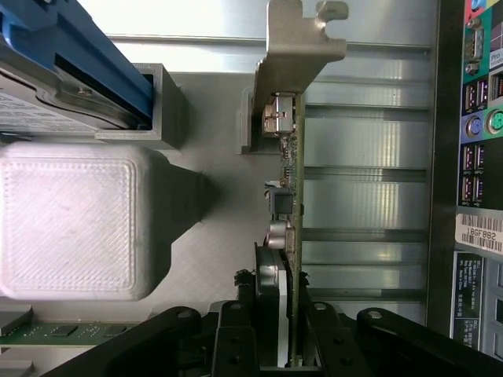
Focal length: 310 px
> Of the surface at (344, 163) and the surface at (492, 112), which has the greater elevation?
surface at (492, 112)
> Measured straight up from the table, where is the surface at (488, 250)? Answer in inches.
1.7
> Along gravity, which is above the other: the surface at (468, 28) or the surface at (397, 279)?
surface at (468, 28)
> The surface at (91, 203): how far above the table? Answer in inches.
5.6
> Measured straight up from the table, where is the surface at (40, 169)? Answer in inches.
5.6
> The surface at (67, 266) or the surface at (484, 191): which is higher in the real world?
surface at (67, 266)
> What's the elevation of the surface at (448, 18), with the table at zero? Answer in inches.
0.7
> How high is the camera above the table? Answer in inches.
7.7
